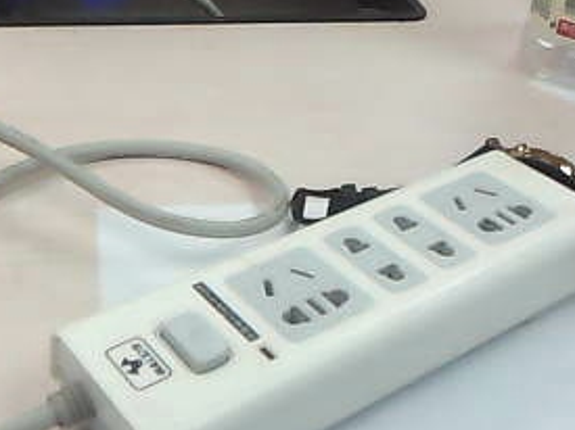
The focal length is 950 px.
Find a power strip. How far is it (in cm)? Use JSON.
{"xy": [226, 368], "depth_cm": 26.6}
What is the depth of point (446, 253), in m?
0.313
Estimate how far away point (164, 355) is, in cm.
27.0
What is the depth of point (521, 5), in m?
0.583
